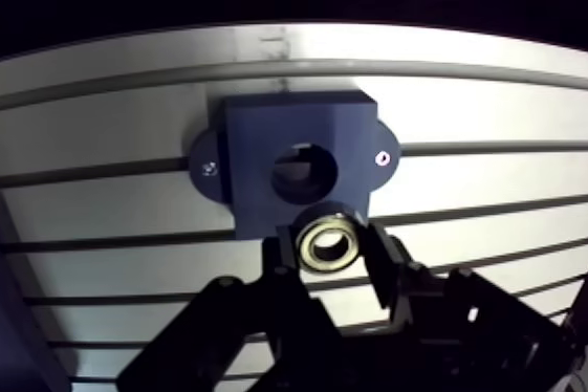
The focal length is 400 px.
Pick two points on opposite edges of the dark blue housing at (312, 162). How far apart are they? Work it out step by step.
True size ≈ 11.7 cm
Opposite edges: (190, 170), (399, 157)
Apparent size = sqrt((399 - 190)^2 + (170 - 157)^2) = 209 px
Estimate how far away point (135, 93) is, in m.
0.20
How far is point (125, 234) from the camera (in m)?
0.24
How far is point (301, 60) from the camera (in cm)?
19.9
